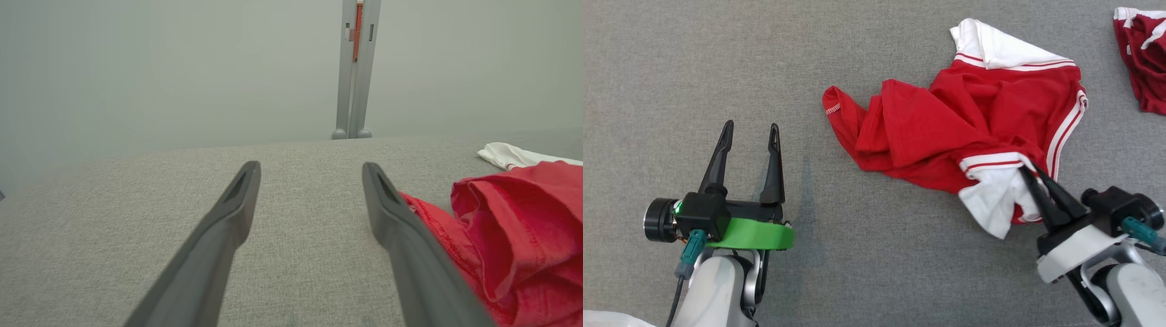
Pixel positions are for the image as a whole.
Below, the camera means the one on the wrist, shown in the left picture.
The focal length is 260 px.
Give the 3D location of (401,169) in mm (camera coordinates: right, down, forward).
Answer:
(131, 8, 292)

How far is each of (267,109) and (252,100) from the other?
0.043 m

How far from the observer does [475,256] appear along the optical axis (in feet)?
0.514

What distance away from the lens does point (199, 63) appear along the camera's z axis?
0.579 m

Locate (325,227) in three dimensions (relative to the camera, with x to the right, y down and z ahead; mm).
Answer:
(30, 56, 222)

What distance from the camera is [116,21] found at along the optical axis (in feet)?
1.712

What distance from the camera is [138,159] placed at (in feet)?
1.169

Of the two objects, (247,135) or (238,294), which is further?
(247,135)

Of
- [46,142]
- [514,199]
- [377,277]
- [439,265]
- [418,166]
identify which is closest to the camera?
[439,265]

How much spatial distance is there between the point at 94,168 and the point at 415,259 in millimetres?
401

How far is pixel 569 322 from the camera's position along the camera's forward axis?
0.431ft

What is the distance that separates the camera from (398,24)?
1.786 feet

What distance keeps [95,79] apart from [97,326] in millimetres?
606

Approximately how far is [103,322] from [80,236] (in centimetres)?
10.1

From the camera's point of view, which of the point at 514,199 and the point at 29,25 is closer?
the point at 514,199

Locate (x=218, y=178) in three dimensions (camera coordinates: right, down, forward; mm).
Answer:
(-83, 17, 295)

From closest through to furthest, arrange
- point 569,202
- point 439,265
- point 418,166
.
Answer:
point 439,265 → point 569,202 → point 418,166

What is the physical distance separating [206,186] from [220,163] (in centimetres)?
4.9

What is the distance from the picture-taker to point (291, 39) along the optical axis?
1.841 ft

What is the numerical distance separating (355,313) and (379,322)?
16 millimetres

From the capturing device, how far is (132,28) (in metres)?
0.532

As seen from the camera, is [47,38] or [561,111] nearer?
[47,38]

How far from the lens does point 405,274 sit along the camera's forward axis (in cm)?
6.8
